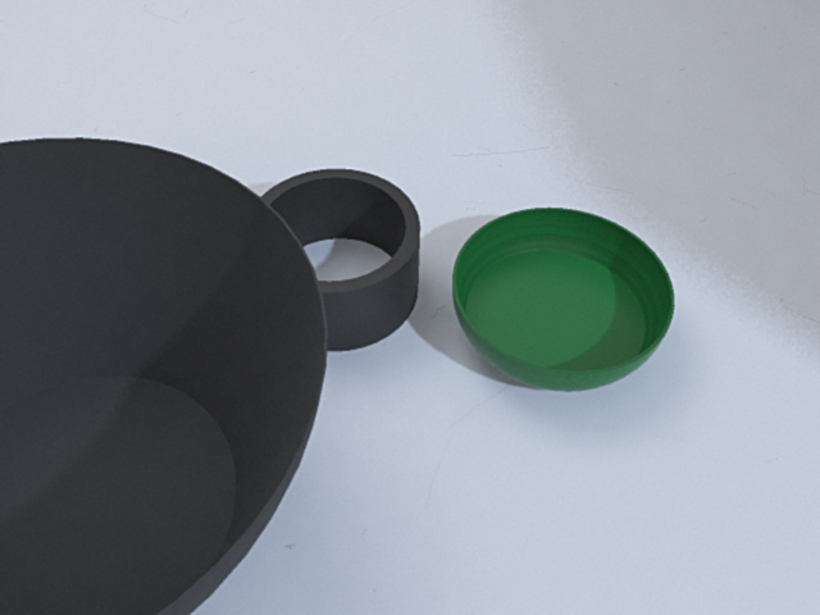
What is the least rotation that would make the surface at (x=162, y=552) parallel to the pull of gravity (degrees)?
90
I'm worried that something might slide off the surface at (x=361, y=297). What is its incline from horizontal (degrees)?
90
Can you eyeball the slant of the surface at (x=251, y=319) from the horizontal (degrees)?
66
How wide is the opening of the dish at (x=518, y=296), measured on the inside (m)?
0.11
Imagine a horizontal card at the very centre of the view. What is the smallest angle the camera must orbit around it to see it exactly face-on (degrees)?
40
